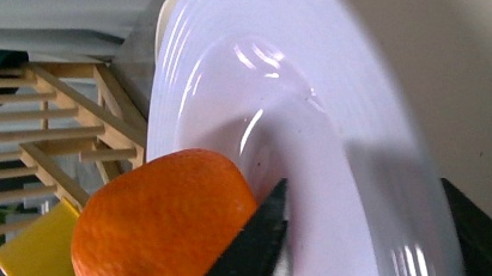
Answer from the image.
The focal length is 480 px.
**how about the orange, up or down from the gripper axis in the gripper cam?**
Down.

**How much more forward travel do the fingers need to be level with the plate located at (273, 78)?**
Around 8.1 cm.

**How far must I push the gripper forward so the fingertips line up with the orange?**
Around 3.3 cm.

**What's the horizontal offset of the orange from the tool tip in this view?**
Left 5.9 cm.

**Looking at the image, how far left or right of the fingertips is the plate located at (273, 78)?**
Left 2.3 cm.

